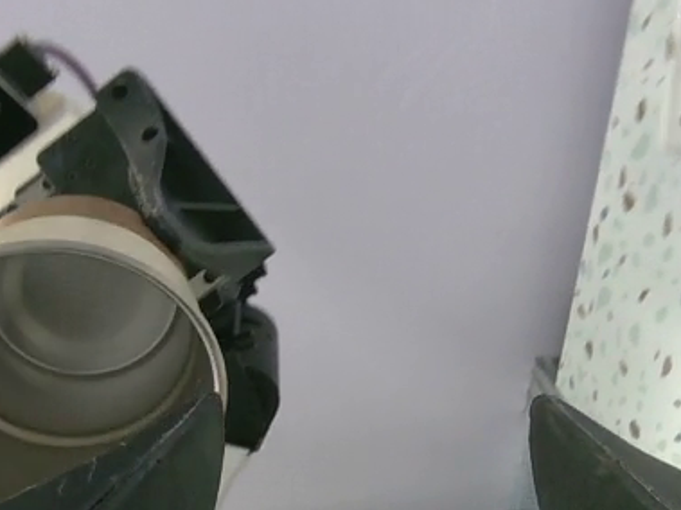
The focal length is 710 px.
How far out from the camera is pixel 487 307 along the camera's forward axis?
811mm

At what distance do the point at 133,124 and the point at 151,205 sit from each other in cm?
7.0

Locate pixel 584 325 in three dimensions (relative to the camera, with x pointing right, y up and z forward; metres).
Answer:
(0.258, -0.075, 0.728)

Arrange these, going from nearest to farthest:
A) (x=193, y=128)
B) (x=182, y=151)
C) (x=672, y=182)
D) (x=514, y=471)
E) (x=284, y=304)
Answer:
(x=182, y=151)
(x=672, y=182)
(x=193, y=128)
(x=284, y=304)
(x=514, y=471)

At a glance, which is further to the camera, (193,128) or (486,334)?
(486,334)

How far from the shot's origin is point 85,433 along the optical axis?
0.686ft

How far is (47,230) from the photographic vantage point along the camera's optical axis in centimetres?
17.6

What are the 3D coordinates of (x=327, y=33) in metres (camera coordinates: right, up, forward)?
(-0.011, 0.206, 0.686)

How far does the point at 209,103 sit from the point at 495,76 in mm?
281

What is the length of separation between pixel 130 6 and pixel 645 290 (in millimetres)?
524

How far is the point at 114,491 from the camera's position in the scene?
0.297 ft

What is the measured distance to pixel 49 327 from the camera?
0.217 metres

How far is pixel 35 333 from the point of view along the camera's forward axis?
21.6 cm

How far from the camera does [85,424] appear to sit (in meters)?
0.211

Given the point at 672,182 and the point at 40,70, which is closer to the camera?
the point at 40,70

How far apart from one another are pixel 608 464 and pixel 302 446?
0.795 metres

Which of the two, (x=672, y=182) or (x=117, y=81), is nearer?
(x=117, y=81)

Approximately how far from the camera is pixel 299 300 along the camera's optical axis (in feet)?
2.580

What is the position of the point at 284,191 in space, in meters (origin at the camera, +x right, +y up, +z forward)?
(-0.056, 0.064, 0.740)

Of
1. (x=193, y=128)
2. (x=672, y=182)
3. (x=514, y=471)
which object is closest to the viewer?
(x=672, y=182)

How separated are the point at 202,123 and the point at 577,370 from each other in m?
0.465

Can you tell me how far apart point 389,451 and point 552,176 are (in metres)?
0.391

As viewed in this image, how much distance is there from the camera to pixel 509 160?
0.748m
